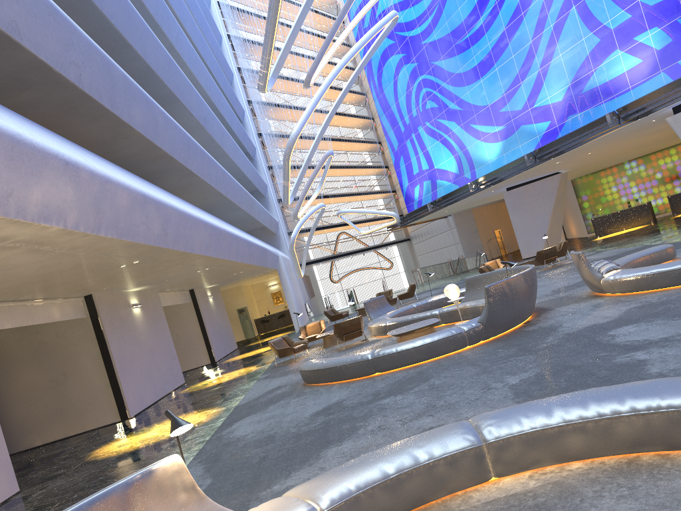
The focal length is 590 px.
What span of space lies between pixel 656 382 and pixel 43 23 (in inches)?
336

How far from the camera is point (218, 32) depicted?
37919 millimetres

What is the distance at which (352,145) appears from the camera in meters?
56.9

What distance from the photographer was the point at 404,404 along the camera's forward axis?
7.92 m

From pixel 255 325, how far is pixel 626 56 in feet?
85.7

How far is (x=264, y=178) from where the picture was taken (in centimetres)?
3894

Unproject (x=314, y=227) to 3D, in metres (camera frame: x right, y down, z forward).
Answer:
(-1.58, -2.86, 35.35)

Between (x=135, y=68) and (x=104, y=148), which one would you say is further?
(x=135, y=68)

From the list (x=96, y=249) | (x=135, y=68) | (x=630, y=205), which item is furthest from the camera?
(x=630, y=205)

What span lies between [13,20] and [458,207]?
32.7 metres

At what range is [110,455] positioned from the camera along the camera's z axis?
11.0 metres

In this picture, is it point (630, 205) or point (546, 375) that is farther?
point (630, 205)

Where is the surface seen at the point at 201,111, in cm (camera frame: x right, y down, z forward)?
(-485, -572, 2053)

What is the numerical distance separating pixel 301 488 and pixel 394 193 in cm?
5715

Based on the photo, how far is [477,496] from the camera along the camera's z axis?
441 cm

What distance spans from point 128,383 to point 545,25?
837 inches

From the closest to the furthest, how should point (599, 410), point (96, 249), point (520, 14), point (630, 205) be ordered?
point (599, 410)
point (96, 249)
point (520, 14)
point (630, 205)

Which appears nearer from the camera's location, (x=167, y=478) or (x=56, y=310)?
(x=167, y=478)

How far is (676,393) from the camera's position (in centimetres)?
412

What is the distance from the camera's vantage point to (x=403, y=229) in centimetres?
5970

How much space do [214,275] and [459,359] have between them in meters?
14.2

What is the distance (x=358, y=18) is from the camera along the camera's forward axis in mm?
22985

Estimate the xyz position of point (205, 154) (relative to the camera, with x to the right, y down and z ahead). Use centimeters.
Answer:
(-405, -364, 1763)
